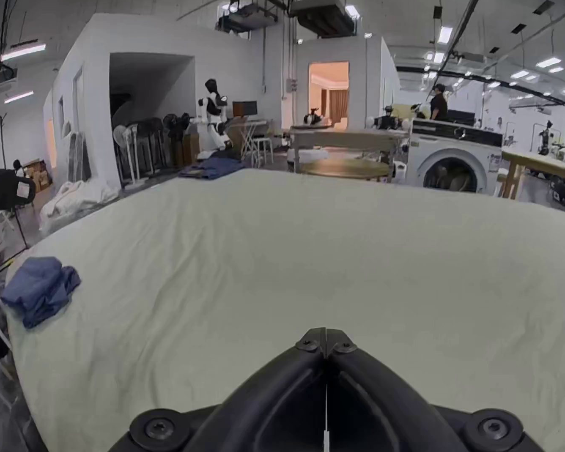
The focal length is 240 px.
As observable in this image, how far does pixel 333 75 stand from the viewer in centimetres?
584.0

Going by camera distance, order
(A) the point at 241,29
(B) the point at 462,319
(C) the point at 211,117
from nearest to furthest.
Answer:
(B) the point at 462,319, (C) the point at 211,117, (A) the point at 241,29

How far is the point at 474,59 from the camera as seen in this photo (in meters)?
4.744

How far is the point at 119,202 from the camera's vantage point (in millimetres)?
842

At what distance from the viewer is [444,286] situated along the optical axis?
0.321m

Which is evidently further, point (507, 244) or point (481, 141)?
point (481, 141)

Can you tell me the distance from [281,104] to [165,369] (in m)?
6.315

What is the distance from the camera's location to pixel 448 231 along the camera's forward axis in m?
0.487

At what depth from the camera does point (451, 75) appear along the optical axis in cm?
552.7

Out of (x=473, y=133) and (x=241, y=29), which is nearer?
(x=473, y=133)

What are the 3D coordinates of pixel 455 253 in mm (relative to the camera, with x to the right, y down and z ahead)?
(350, 57, 402)

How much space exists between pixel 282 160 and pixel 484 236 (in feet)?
14.351

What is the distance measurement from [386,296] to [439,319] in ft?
0.286

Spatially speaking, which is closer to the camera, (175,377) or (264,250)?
(175,377)

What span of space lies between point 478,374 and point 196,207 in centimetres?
75.3

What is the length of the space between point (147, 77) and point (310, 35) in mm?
4433

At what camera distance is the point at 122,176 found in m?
4.144

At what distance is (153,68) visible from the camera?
4.105m

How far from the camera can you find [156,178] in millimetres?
4053

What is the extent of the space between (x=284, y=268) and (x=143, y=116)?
6710mm

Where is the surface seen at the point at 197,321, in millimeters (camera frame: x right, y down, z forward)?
(-123, 131, 311)

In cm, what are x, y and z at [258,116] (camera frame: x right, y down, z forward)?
(-72.7, -290.5, 600.3)

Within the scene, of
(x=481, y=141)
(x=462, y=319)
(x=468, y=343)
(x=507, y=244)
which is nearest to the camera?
(x=468, y=343)
